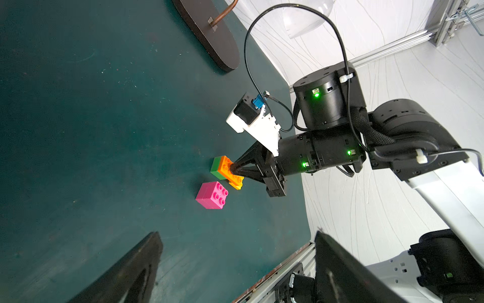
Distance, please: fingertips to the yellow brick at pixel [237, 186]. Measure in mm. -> 261
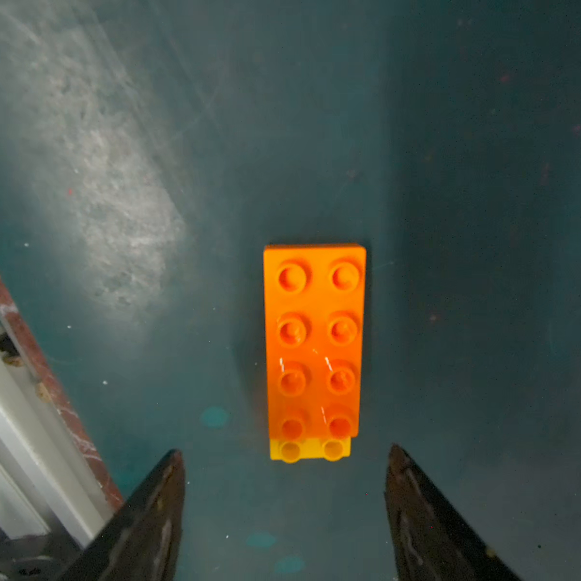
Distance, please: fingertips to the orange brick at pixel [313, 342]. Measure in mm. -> 39
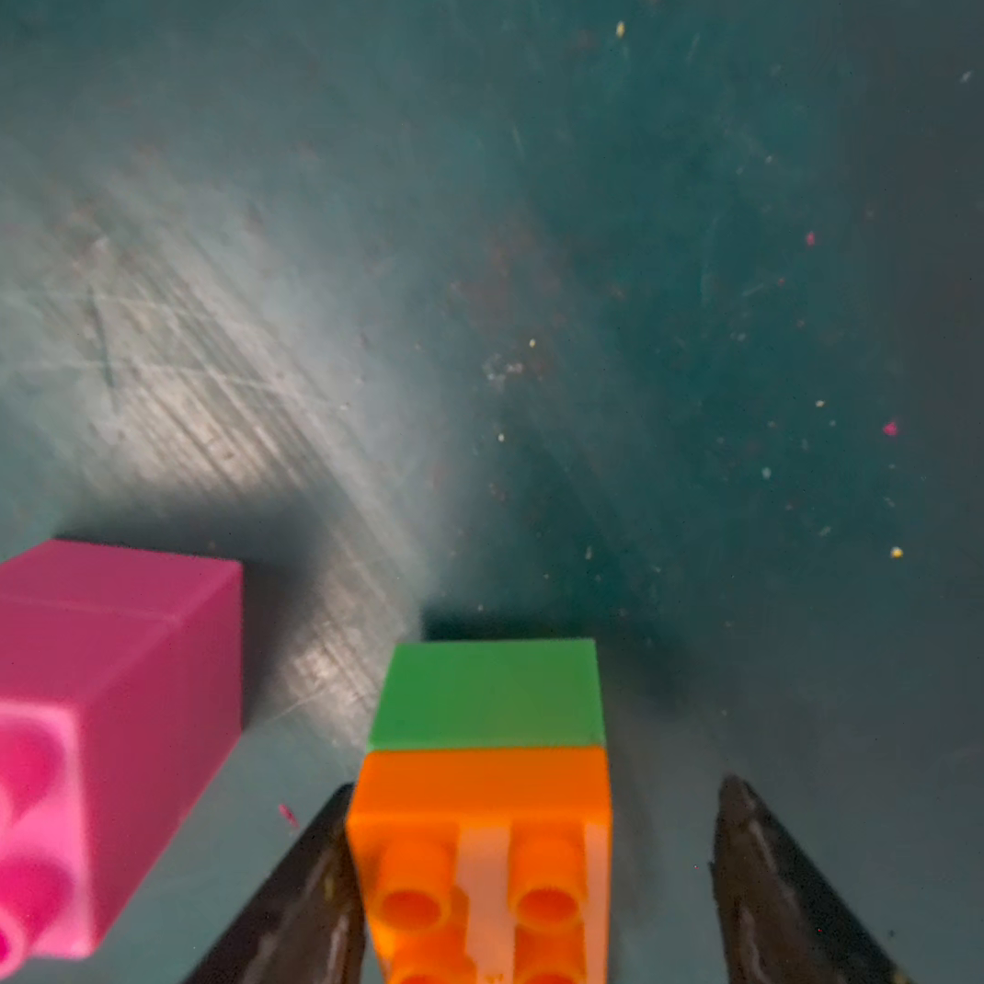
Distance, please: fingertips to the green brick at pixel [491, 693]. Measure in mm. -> 23
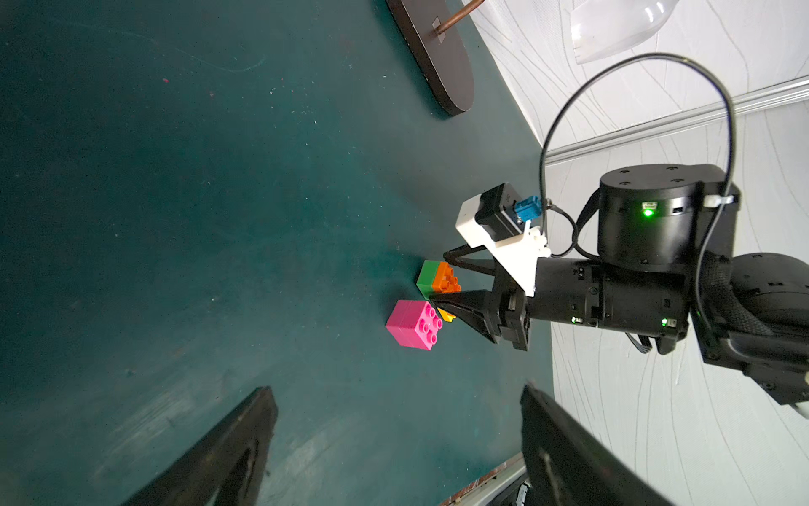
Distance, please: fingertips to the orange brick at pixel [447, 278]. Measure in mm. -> 214
